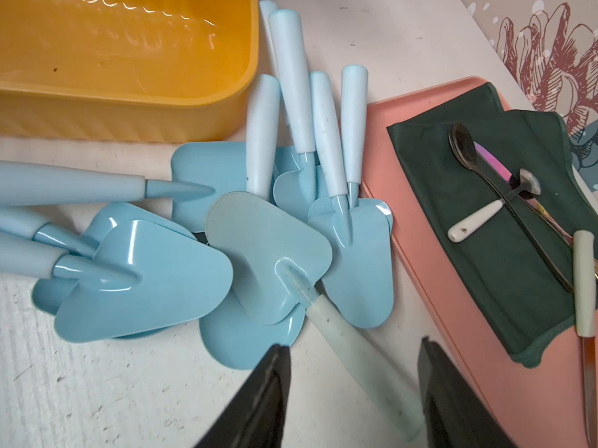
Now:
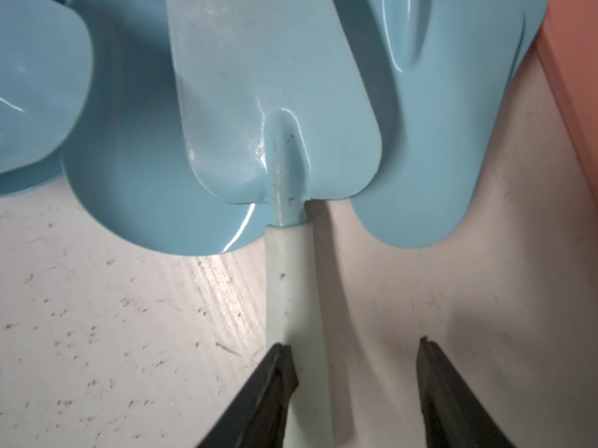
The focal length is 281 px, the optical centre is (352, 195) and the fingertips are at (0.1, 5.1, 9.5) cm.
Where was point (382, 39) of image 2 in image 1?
[334, 238]
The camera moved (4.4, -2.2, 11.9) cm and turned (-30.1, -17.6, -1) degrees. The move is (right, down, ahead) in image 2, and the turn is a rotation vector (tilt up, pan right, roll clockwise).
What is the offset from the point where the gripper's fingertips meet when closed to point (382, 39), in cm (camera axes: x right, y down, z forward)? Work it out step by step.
In image 1: (334, 238)
Lens distortion: small, but non-square pixels can throw off triangulation
Depth by eye ≈ 10.0 cm
Right of the camera ≈ 1.0 cm
Down from the camera ≈ -5.2 cm
Offset = (right, down, depth) - fingertips = (1.0, -5.2, 10.0) - (0.1, 5.1, 9.5) = (0.9, -10.3, 0.5) cm
Would closing now pinch that exact spot? no
